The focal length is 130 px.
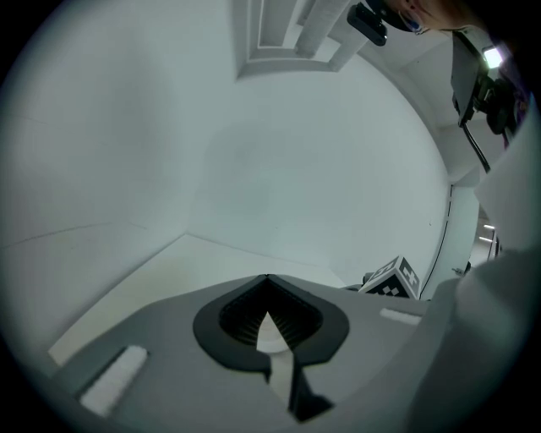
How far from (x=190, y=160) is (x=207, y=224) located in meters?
0.278

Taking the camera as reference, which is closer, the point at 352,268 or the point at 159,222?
the point at 159,222

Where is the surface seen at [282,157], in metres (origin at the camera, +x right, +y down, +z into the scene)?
(0.054, -0.261, 0.545)

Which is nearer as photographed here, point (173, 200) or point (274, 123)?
point (173, 200)

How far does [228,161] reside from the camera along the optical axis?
51.0 cm

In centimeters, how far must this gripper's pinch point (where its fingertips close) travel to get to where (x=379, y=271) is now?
20.3

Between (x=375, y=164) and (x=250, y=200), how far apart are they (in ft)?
2.574

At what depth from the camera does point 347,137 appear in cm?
57.6

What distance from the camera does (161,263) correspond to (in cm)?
29.2

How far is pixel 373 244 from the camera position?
71.5cm

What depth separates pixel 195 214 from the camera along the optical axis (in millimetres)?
521

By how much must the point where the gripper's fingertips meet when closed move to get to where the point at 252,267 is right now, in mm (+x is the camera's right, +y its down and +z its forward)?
(-78, 145, 350)

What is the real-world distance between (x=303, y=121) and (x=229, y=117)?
0.348 m

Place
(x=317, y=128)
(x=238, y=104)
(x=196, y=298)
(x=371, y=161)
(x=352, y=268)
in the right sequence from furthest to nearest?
(x=352, y=268) > (x=371, y=161) > (x=317, y=128) > (x=238, y=104) > (x=196, y=298)

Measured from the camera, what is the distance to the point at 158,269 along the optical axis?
265 millimetres

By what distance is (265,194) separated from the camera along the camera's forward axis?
1.833 feet

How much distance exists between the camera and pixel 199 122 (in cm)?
36.0

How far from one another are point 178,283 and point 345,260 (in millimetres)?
816

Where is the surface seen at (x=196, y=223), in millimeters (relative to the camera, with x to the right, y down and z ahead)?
(-334, 37, 527)

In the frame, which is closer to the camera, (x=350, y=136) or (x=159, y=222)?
(x=159, y=222)

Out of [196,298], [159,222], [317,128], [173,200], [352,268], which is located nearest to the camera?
[196,298]

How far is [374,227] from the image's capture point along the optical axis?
2.277ft

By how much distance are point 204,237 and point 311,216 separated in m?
0.514

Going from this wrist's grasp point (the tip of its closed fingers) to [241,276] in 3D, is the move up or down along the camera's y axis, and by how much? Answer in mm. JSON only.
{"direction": "down", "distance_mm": 145}

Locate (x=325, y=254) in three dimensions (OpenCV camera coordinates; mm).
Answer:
(300, 219, 658)

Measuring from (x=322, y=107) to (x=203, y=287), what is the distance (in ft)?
3.015

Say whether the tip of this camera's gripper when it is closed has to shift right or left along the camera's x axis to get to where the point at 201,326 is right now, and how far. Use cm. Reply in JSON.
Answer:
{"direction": "left", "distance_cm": 3.9}
